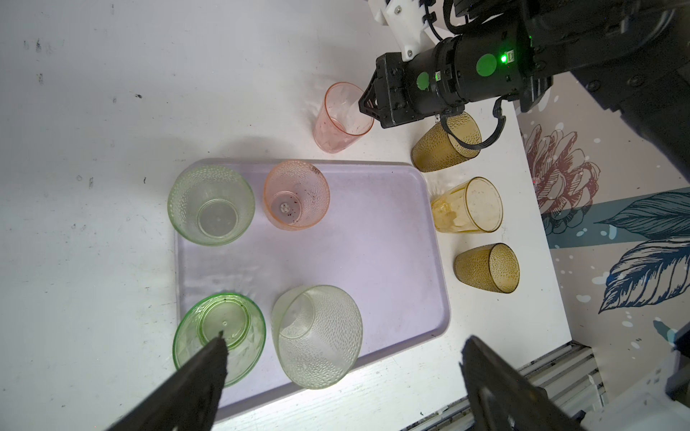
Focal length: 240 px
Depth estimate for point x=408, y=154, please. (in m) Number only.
0.453
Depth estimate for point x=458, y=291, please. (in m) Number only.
0.437
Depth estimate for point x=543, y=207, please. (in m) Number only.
0.644
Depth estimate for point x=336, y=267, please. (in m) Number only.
0.351
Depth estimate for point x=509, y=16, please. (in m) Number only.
0.181
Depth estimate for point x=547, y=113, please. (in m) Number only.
0.625
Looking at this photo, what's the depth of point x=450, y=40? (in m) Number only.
0.220
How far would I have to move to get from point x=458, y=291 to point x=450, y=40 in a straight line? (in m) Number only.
0.372
